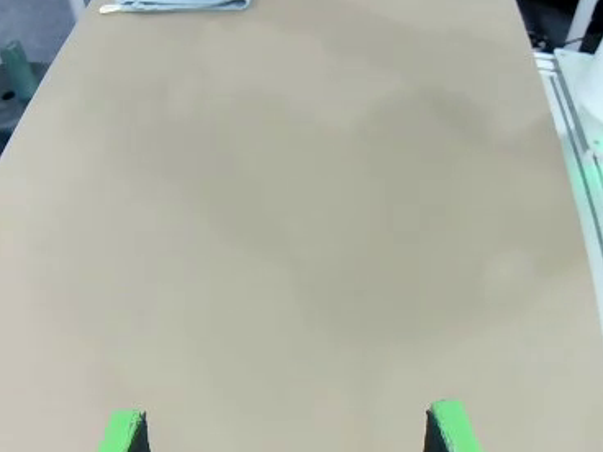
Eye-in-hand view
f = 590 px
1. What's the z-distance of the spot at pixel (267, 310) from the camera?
0.476 m
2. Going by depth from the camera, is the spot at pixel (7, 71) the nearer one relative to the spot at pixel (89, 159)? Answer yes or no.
No
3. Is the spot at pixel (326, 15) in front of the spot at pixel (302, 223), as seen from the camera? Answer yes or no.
No
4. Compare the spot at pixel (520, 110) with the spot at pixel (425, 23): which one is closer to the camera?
The spot at pixel (520, 110)
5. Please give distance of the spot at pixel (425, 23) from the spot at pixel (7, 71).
1.036 m
